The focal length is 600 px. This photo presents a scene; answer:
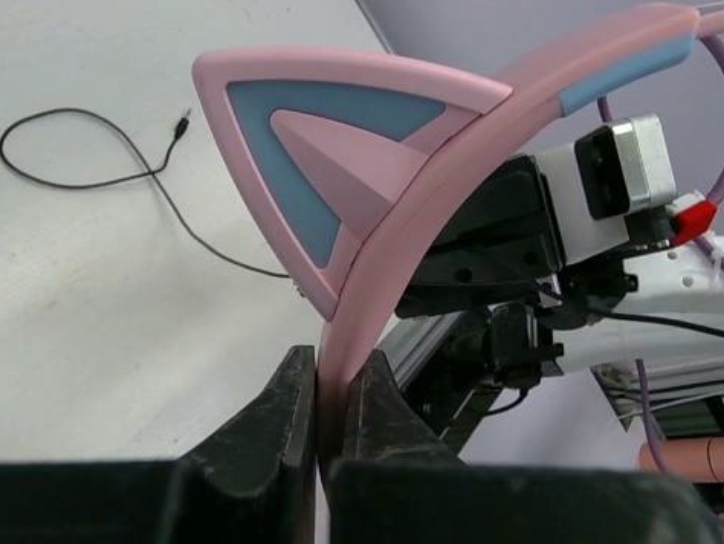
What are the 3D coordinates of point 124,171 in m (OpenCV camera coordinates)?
(-0.202, -0.085, 0.511)

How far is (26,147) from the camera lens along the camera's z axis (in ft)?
1.523

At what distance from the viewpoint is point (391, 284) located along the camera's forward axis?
0.374 ft

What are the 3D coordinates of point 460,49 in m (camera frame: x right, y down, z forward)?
(0.132, -0.297, 0.812)

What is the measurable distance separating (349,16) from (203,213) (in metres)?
0.376

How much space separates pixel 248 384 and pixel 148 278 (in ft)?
0.410

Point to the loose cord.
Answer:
(75,187)

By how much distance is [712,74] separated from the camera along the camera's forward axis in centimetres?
68.1

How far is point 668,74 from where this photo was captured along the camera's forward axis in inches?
27.65

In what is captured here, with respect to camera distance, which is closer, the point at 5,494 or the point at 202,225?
the point at 5,494

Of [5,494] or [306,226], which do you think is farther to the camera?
[306,226]

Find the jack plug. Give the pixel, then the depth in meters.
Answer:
(184, 118), 0.566 meters

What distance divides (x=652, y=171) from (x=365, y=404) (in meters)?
0.217

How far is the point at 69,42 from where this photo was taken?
0.512m

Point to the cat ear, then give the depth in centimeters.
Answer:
(319, 152), 10.7 centimeters

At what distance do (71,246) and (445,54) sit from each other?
22.38 inches

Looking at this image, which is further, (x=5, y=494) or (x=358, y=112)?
(x=358, y=112)

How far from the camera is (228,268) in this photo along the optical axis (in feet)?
1.806

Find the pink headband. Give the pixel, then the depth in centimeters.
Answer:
[397,266], 11.2 centimeters

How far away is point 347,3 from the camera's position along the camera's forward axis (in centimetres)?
78.0

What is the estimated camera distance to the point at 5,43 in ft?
1.562
